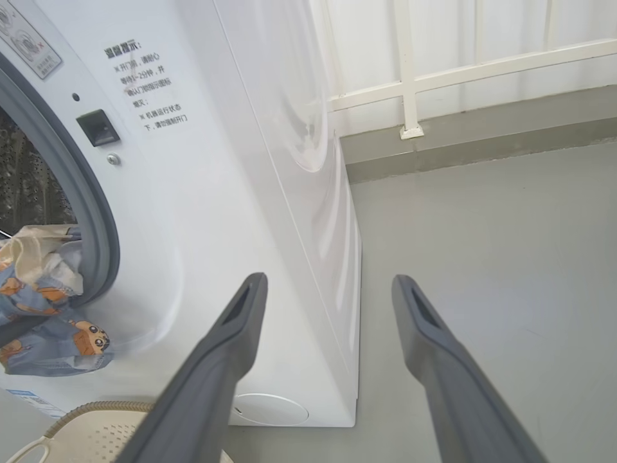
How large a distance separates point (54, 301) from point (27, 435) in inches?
18.14

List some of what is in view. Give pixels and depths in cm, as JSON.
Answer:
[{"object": "white railing", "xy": [487, 64], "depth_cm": 73.3}, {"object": "low grey curb", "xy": [519, 136], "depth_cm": 72.0}]

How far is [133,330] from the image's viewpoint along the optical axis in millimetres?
343

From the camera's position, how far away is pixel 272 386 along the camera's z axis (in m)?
0.345

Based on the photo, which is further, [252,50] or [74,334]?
[74,334]

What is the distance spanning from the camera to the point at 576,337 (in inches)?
15.88

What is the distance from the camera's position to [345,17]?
712 mm

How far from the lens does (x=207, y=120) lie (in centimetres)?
16.7

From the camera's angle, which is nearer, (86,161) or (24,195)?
(86,161)

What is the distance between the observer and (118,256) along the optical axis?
279 millimetres

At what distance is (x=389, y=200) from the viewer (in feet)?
2.476

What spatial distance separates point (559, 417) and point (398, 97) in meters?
0.744

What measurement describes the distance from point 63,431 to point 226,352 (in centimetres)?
51.1

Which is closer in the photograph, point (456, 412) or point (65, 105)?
point (456, 412)

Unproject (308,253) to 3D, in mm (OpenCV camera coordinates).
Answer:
(1, 20, 287)

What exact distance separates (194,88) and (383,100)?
783mm

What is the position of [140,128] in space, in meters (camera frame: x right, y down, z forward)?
(-0.092, -0.057, 0.176)

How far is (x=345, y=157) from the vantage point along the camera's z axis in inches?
33.91
